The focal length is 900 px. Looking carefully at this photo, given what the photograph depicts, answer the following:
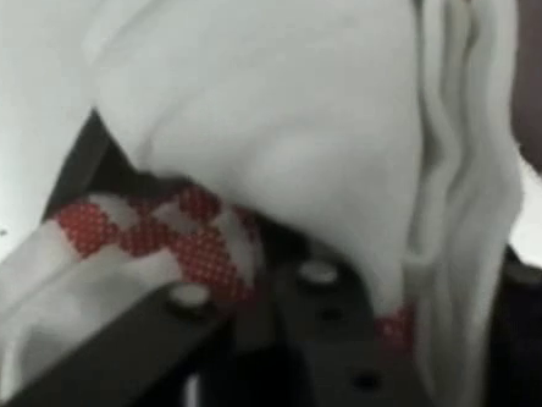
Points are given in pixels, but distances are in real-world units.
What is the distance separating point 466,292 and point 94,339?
55 millimetres

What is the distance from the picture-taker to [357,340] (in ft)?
0.36

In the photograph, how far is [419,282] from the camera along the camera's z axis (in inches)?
5.40

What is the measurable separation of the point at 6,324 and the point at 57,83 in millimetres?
109

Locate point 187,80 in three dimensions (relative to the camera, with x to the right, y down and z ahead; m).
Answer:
(-0.014, -0.020, 0.143)

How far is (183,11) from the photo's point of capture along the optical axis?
0.14 meters

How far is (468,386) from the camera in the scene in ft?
0.43

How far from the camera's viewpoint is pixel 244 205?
5.71 inches

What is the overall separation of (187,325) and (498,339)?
1.74 inches

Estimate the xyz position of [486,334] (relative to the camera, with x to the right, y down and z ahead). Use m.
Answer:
(0.030, 0.018, 0.131)

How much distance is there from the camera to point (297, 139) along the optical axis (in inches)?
5.51

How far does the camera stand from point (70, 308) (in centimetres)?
13.8

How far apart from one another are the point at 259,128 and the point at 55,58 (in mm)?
107

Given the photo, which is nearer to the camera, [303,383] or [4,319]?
[303,383]

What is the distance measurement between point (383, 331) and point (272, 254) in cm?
2.3

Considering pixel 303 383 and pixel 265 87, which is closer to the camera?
pixel 303 383

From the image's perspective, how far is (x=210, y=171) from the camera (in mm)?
145

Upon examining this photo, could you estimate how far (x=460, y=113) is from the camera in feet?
0.46

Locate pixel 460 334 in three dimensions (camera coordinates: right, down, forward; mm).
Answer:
(27, 19, 133)

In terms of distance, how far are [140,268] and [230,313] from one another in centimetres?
2.5
